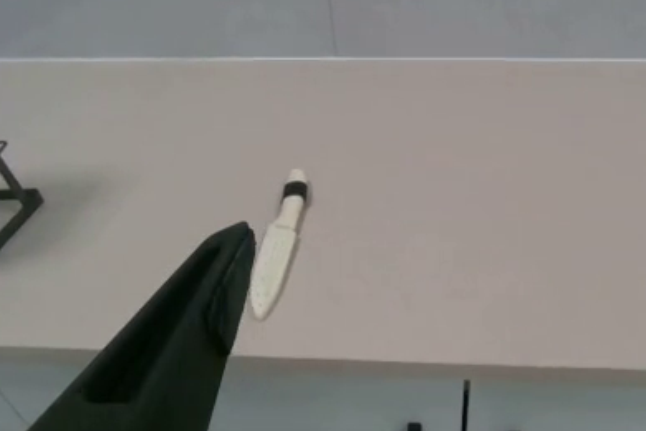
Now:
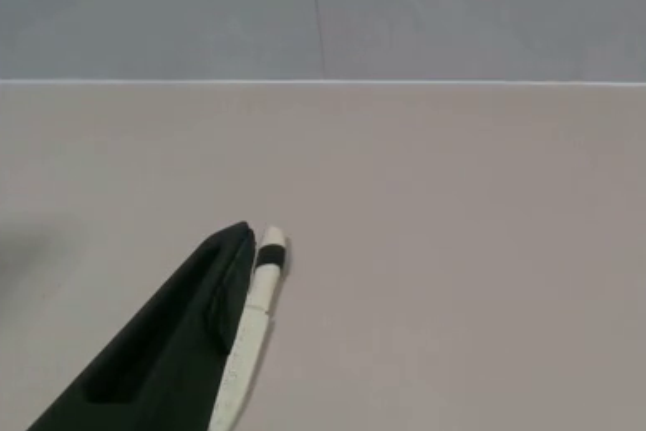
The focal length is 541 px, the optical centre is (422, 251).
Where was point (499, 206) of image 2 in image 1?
[490, 152]
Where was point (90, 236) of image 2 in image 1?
[138, 179]
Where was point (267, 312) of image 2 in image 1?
[294, 230]
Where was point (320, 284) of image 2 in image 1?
[339, 209]
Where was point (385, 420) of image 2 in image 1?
[396, 301]
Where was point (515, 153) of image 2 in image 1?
[505, 114]
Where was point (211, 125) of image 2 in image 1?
[235, 97]
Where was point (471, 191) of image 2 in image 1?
[466, 142]
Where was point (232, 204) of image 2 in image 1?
[260, 155]
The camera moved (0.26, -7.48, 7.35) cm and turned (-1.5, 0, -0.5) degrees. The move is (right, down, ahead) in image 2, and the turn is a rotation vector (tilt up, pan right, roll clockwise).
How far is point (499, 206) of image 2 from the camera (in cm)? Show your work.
In image 1: (490, 152)
Lens distortion: small
Corrected for the turn = (490, 152) rotated by (1.5, 0, 0.5) degrees = (491, 138)
Parallax in y = 138 − 206 = -68 px
Pixels from centre = 138 − 251 = -113 px
Depth = (focal length × move down − pixels from centre × move ahead) ÷ parallax = (541 × (-7.48) − (-113) × 7.35) ÷ (-68) = (-4046.68 − (-830.55)) ÷ (-68) = -3216.13 ÷ (-68) = 47.3 cm
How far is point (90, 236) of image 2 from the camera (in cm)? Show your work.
In image 1: (138, 179)
Lens distortion: small
Corrected for the turn = (138, 179) rotated by (1.5, 0, 0.5) degrees = (138, 162)
Parallax in y = 162 − 236 = -74 px
Pixels from centre = 162 − 251 = -89 px
Depth = (focal length × move down − pixels from centre × move ahead) ÷ parallax = (541 × (-7.48) − (-89) × 7.35) ÷ (-74) = (-4046.68 − (-654.15)) ÷ (-74) = -3392.53 ÷ (-74) = 45.8 cm
